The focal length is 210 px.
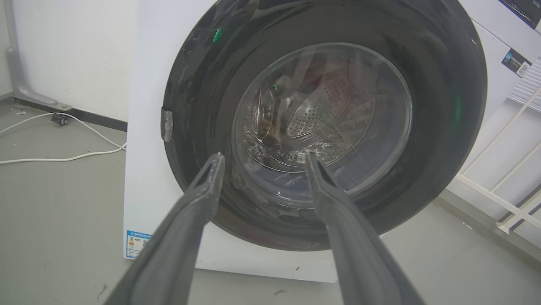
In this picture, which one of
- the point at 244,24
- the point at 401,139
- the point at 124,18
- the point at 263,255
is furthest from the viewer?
the point at 124,18

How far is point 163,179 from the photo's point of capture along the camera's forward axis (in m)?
0.382

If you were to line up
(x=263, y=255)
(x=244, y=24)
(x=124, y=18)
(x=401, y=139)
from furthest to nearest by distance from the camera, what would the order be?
(x=124, y=18), (x=263, y=255), (x=401, y=139), (x=244, y=24)

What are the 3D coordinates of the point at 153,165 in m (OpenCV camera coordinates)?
(-0.206, 0.035, 0.365)

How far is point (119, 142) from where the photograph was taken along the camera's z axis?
89.1cm

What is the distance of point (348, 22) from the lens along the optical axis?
253 millimetres

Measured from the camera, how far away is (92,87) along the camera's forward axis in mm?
855

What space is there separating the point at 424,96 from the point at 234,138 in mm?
303

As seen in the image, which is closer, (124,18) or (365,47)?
(365,47)

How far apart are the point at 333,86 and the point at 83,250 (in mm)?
714

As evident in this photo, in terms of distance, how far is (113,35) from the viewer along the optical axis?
0.761 m

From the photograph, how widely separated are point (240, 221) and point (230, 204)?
0.044 metres

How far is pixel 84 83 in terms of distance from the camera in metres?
0.843

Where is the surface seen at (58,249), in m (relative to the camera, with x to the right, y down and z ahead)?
(-0.533, 0.261, 0.492)

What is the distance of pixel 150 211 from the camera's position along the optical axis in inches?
16.68

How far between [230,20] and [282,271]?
0.617m

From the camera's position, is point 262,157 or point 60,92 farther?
point 60,92

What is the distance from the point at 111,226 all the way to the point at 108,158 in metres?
0.331

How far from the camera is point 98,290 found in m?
0.456

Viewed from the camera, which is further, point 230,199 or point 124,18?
point 124,18

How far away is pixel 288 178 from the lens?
436mm

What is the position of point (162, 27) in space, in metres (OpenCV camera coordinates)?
(-0.136, -0.149, 0.258)

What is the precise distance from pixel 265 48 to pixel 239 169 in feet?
0.682
